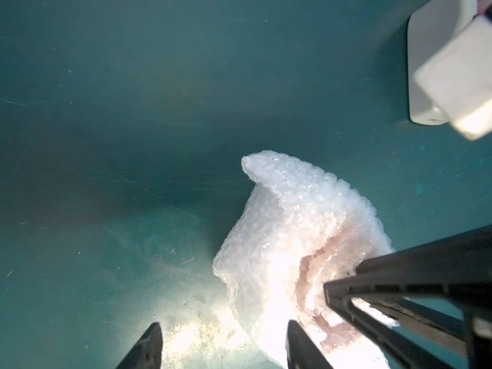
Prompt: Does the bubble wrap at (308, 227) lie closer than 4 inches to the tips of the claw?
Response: Yep.

